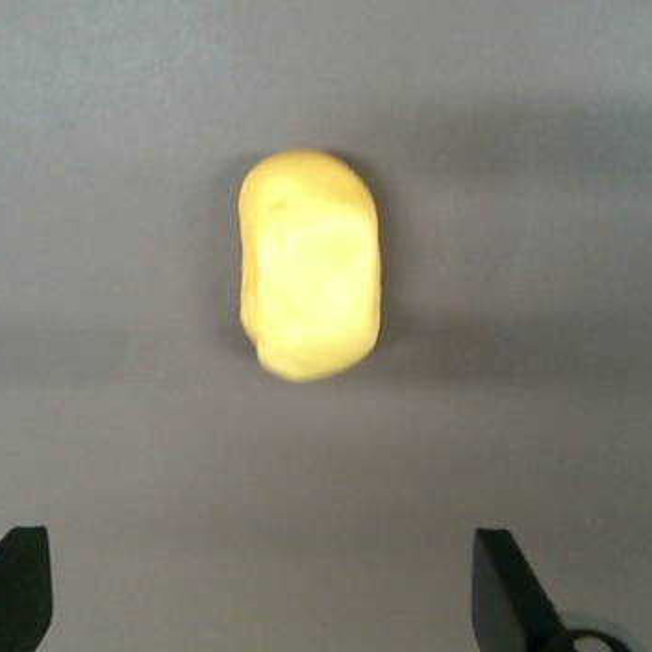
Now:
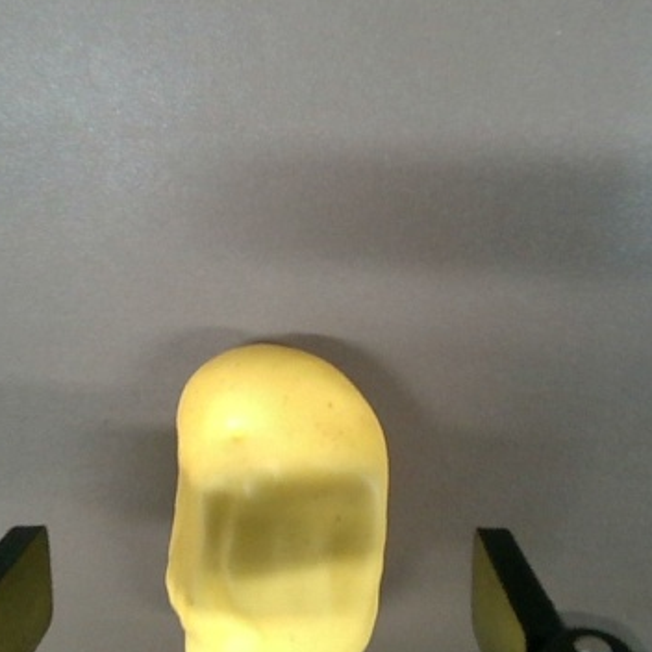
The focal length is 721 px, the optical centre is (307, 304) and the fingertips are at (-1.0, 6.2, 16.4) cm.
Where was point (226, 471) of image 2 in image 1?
[275, 225]
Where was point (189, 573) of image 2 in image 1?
[255, 294]
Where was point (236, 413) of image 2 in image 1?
[278, 187]
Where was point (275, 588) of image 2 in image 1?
[312, 300]
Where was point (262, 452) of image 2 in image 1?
[302, 213]
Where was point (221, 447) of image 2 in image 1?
[270, 210]
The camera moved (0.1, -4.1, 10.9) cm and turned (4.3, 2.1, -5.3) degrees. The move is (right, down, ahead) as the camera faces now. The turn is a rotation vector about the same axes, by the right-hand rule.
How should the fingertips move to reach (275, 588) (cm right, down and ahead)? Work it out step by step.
Same point in image 1: (312, 300)
Lens distortion: small
Without the rotation = (312, 300) rotated by (-4.3, -2.1, 5.3) degrees = (283, 353)
Shift in y = 353 - 588 = -235 px
Pixels from centre = 353 - 304 = 49 px
Depth = (focal length * move down - pixels from centre * move ahead) / shift = (721 * (-4.1) - 49 * 10.9) / (-235) = (-2956.1 - 534.1) / (-235) = -3490.2 / (-235) = 14.9 cm
Right of the camera = (x - centre x) * depth / focal length = (275 - 307) * 14.9 / 721 = -0.7 cm
Down from the camera = (y - centre y) * depth / focal length = (588 - 304) * 14.9 / 721 = 5.9 cm
From the fingertips = (right, down, depth) - fingertips = (-0.7, 5.9, 14.9) - (-1.0, 6.2, 16.4) = (0.3, -0.3, -1.5) cm
Between the fingers? yes
